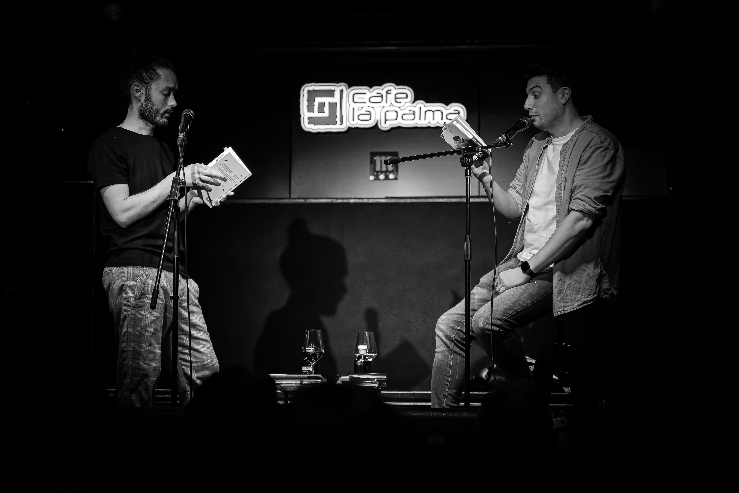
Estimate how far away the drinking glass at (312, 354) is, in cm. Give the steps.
Edges: (312, 329), (312, 374)
True size parallel to the image plane ≈ 17.4 cm
Apparent size = 374 - 329 = 45 px
Focal length ≈ 2090 px
Depth = focal length * true size / apparent size = 2090 * 17.4 / 45 = 808.1 cm
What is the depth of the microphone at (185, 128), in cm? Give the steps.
Edges: (189, 109), (178, 144)
True size parallel to the image plane ≈ 14.5 cm
Apparent size = sqrt((189 - 178)^2 + (144 - 109)^2) = 37 px
Depth = focal length * true size / apparent size = 2090 * 14.5 / 37 = 819.1 cm
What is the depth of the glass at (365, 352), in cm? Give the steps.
Edges: (367, 331), (365, 372)
True size parallel to the image plane ≈ 16.8 cm
Apparent size = sqrt((367 - 365)^2 + (372 - 331)^2) = 41 px
Depth = focal length * true size / apparent size = 2090 * 16.8 / 41 = 856.4 cm
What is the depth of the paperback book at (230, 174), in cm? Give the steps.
Edges: (202, 199), (243, 162)
True size parallel to the image plane ≈ 21.4 cm
Apparent size = sqrt((243 - 202)^2 + (199 - 162)^2) = 55 px
Depth = focal length * true size / apparent size = 2090 * 21.4 / 55 = 813.2 cm
